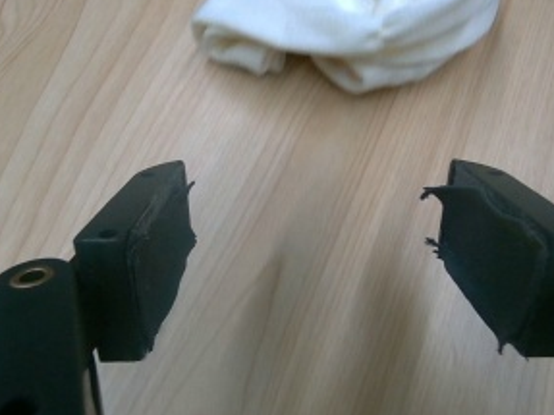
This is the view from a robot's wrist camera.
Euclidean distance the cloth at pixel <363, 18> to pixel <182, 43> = 8 centimeters
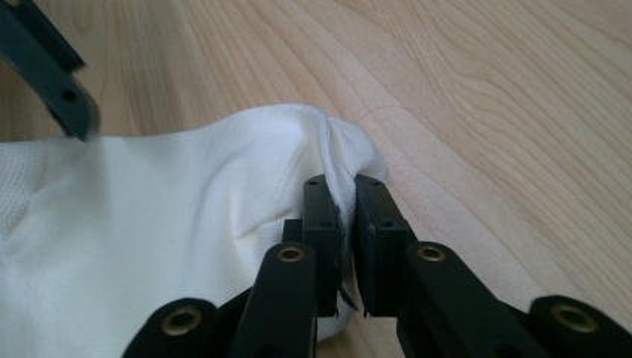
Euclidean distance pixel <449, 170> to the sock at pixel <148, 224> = 11 centimeters
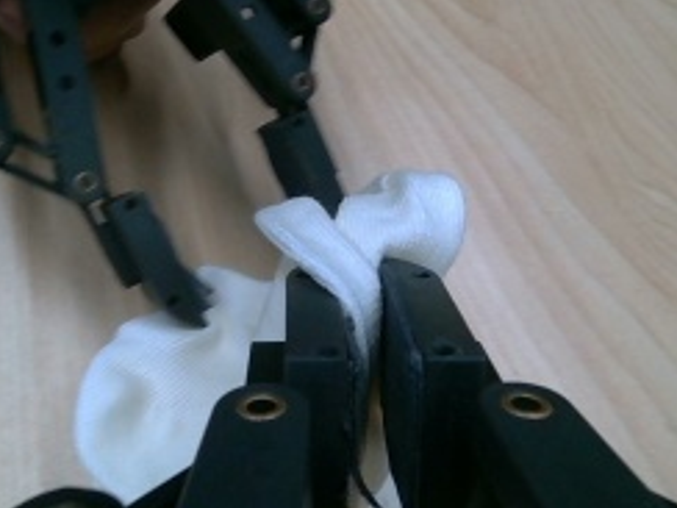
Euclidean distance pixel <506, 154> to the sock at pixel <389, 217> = 15 centimeters
